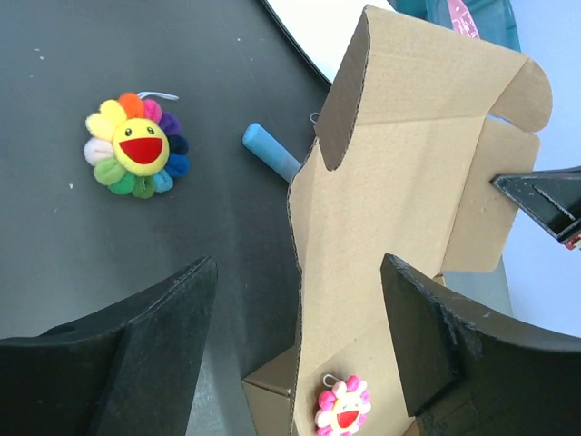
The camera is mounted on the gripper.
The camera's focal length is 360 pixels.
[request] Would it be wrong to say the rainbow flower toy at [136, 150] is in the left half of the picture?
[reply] no
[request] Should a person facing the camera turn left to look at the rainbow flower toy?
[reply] no
